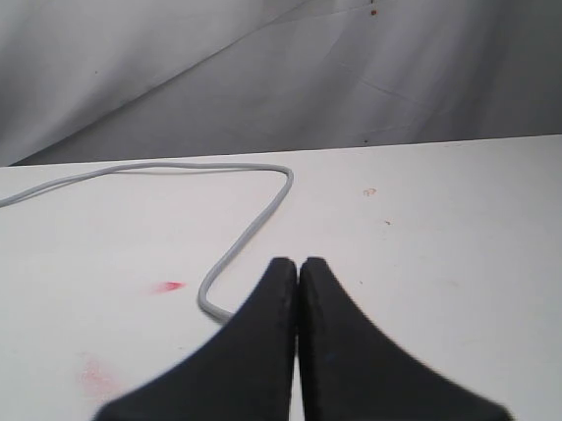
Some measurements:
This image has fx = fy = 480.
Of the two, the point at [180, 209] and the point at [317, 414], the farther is the point at [180, 209].
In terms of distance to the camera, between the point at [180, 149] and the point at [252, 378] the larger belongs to the point at [180, 149].
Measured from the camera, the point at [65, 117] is 917 mm away.
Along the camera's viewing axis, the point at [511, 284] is 397 mm out.
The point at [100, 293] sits 437 mm from the camera.
